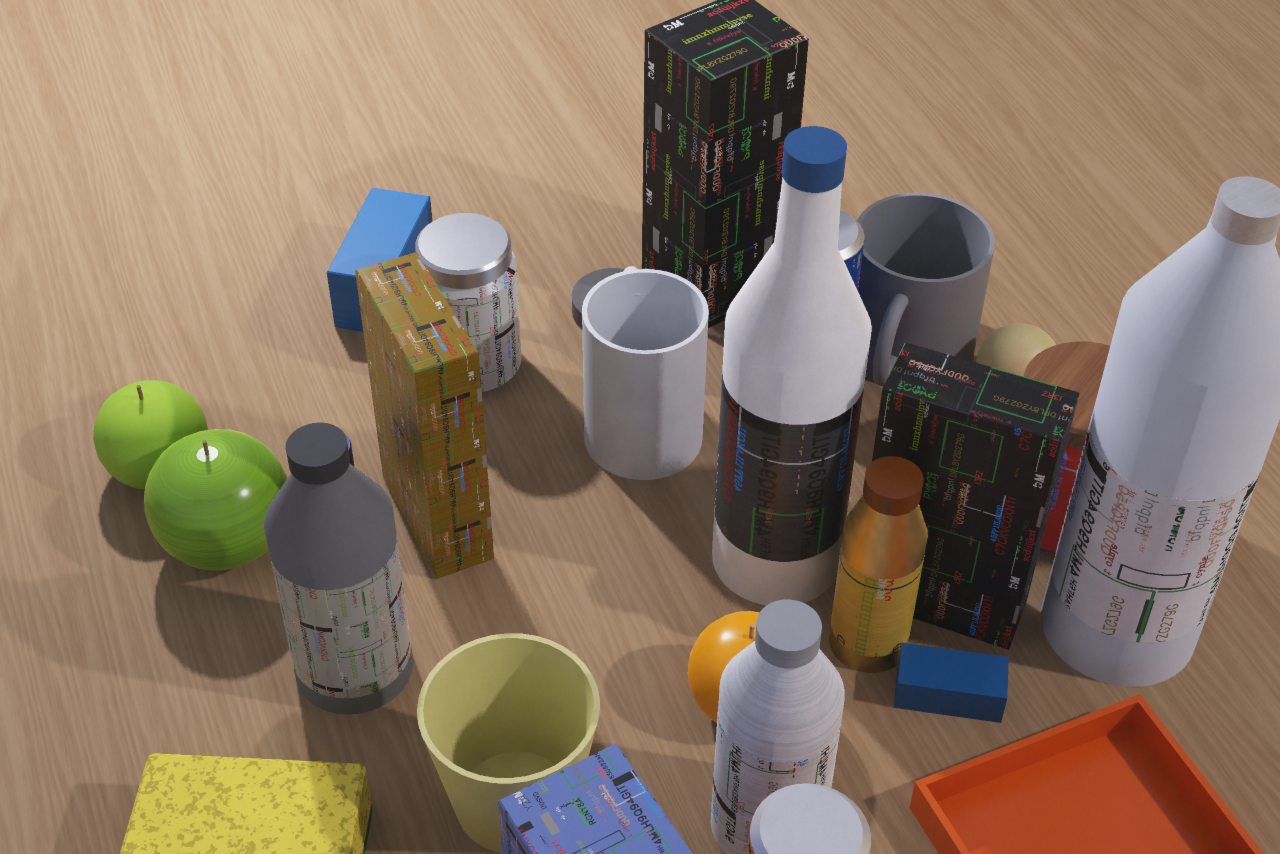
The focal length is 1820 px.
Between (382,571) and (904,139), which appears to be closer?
(382,571)

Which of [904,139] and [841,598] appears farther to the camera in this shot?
[904,139]

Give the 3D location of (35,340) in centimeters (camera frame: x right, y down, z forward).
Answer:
(-40.0, -5.7, 120.5)

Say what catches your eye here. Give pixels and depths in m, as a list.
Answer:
- bottle (1172, 449): 0.884 m

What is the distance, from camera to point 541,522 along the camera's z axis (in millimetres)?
1097

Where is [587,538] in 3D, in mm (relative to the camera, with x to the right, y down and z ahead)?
(-31, 67, 1088)

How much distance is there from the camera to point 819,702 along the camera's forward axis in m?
0.849

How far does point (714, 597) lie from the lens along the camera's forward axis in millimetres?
1057

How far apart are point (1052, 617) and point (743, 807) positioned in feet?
0.773

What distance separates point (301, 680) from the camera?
99.4cm

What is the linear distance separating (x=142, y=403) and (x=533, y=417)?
0.241 m

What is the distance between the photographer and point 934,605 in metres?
1.032

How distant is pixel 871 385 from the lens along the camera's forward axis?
1182 mm

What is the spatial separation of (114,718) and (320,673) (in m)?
0.121

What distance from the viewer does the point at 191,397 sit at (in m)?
1.103

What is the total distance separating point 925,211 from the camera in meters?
1.181

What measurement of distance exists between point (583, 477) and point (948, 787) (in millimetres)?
304

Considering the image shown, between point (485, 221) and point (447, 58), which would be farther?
point (447, 58)
